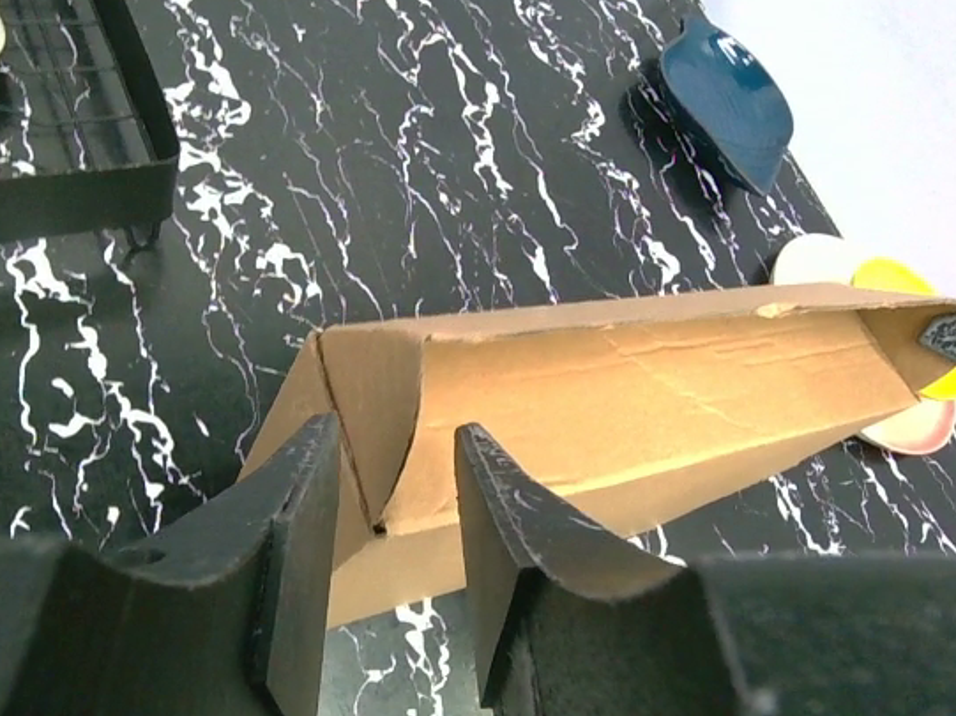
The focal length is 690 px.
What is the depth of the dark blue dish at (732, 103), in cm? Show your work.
True size ≈ 15.0 cm
Opposite edges: (672, 42), (781, 158)
Size in the image = sqrt((781 - 672)^2 + (158 - 42)^2) = 159 px
Depth = focal length * true size / size in the image = 690 * 15.0 / 159 = 65.1 cm
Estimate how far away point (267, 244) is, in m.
0.41
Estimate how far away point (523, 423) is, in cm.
19.6
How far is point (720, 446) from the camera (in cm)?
22.8
